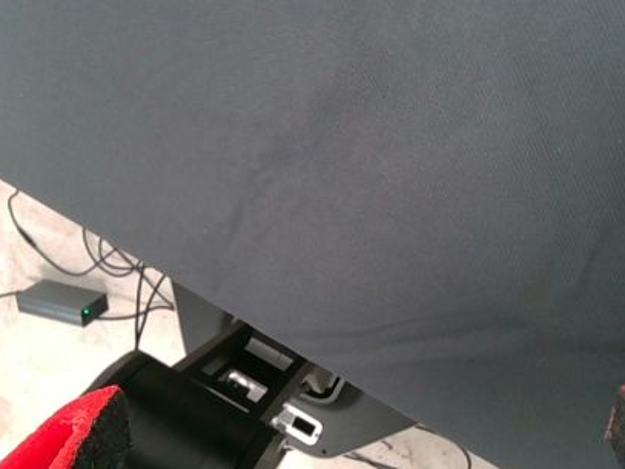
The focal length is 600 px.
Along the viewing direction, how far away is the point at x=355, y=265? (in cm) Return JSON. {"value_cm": 21.9}
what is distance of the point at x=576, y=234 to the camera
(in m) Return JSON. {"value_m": 0.187}
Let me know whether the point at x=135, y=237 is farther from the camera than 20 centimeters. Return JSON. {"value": true}
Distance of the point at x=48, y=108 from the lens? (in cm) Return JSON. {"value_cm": 24.4}
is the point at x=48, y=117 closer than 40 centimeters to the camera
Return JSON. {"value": true}
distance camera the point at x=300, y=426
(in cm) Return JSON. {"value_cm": 98.7}
